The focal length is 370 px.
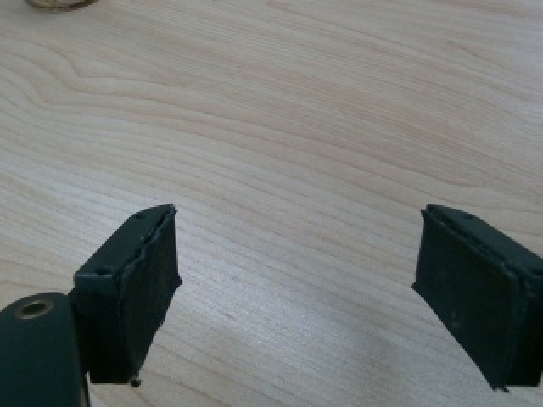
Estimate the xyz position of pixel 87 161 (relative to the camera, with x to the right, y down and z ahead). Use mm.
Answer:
(-91, -21, 181)

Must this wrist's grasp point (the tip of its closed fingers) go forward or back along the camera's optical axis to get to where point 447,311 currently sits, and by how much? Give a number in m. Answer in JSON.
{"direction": "back", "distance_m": 0.027}

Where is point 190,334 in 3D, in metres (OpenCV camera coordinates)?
(-0.030, 0.049, 0.136)

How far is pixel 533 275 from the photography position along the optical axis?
0.212 feet

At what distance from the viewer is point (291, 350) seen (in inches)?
5.20

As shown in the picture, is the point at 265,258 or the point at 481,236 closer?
the point at 481,236

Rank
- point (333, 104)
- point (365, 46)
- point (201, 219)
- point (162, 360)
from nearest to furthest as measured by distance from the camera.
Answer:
point (162, 360) → point (201, 219) → point (333, 104) → point (365, 46)

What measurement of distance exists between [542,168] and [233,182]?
0.458 ft

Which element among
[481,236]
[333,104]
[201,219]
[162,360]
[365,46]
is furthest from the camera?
[365,46]

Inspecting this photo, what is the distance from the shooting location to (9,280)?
0.151 metres

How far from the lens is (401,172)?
17.0 cm

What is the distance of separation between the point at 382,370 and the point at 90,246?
4.96 inches

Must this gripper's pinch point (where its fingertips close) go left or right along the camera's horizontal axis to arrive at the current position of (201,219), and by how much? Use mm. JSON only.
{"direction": "left", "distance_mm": 38}

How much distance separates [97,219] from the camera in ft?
0.538

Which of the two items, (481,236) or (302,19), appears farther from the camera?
(302,19)

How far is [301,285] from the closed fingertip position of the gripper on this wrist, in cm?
4.1

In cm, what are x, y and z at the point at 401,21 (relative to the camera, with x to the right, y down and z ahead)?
(8.0, -11.2, 22.6)

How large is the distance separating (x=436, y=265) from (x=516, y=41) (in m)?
0.193

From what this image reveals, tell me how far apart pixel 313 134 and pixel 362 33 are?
87 millimetres

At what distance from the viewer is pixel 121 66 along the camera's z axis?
0.713ft

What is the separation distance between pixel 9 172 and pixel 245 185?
119 mm

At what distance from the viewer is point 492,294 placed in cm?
7.0

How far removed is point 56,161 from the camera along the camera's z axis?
0.182m

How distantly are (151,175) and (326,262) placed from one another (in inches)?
3.59

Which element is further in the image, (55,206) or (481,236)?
(55,206)

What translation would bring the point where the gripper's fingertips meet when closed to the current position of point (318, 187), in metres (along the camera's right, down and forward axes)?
(0.014, -0.014, 0.055)

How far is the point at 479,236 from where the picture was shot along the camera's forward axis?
7.6 centimetres
